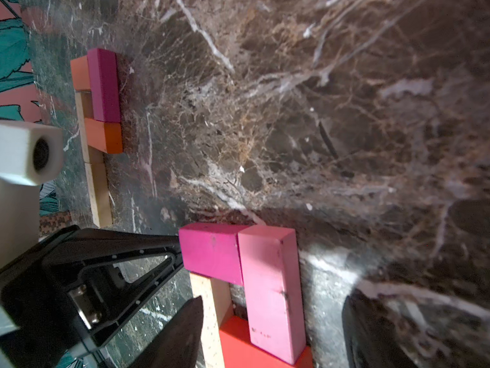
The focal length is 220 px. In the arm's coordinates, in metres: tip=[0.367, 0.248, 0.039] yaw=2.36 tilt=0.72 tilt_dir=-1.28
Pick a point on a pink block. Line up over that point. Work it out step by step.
Pink block: pixel (268, 245)
Spot straight below the gripper: (284, 296)
Offset right in the image: about -0.010 m
Offset up in the image: about 0.021 m
Image right, in the arm's axes = (cos(yaw), sin(yaw)) = (cos(2.36), sin(2.36)) = (-0.710, 0.704)
Image up, in the arm's axes = (-sin(yaw), cos(yaw)) = (-0.704, -0.710)
Move = offset right * image right + offset up * image up = -0.010 * (-0.710, 0.704) + 0.021 * (-0.704, -0.710) = (-0.008, -0.022) m
Target = tip + move = (0.367, 0.248) + (-0.008, -0.022) = (0.359, 0.226) m
Length of the move = sqrt((-0.008)^2 + (-0.022)^2) = 0.023 m
Lined up already (within 0.02 m)? 0.023 >= 0.02, so no
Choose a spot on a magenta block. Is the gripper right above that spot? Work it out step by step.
Magenta block: pixel (102, 59)
Spot straight below the gripper: (284, 296)
Offset right in the image: about -0.199 m
Offset up in the image: about 0.139 m
Image right, in the arm's axes = (cos(yaw), sin(yaw)) = (cos(2.36), sin(2.36)) = (-0.710, 0.704)
Image up, in the arm's axes = (-sin(yaw), cos(yaw)) = (-0.704, -0.710)
Move = offset right * image right + offset up * image up = -0.199 * (-0.710, 0.704) + 0.139 * (-0.704, -0.710) = (0.043, -0.239) m
Target = tip + move = (0.367, 0.248) + (0.043, -0.239) = (0.410, 0.009) m
Length of the move = sqrt(0.043^2 + (-0.239)^2) = 0.243 m
Lined up (within 0.02 m)? 0.243 >= 0.02, so no
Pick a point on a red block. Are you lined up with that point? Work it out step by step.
Red block: pixel (246, 358)
Spot straight below the gripper: (284, 296)
Offset right in the image: about -0.027 m
Offset up in the image: about -0.049 m
Image right, in the arm's axes = (cos(yaw), sin(yaw)) = (cos(2.36), sin(2.36)) = (-0.710, 0.704)
Image up, in the arm's axes = (-sin(yaw), cos(yaw)) = (-0.704, -0.710)
Move = offset right * image right + offset up * image up = -0.027 * (-0.710, 0.704) + (-0.049) * (-0.704, -0.710) = (0.054, 0.016) m
Target = tip + move = (0.367, 0.248) + (0.054, 0.016) = (0.421, 0.264) m
Length of the move = sqrt(0.054^2 + 0.016^2) = 0.056 m
Lined up (within 0.02 m)? 0.056 >= 0.02, so no
